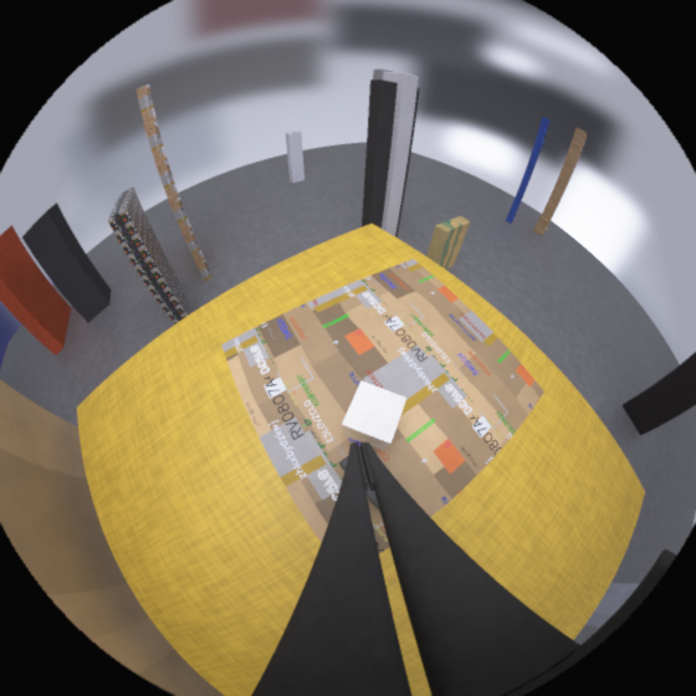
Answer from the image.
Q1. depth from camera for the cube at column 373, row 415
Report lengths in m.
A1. approximately 0.224 metres

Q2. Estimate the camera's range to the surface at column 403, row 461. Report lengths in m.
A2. approximately 0.245 metres

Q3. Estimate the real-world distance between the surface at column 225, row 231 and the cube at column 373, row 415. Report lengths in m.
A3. approximately 2.215 metres

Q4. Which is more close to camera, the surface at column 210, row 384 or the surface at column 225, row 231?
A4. the surface at column 210, row 384

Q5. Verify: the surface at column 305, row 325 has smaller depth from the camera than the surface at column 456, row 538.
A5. no

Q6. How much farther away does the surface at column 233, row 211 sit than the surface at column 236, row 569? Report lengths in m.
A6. approximately 1.851 metres

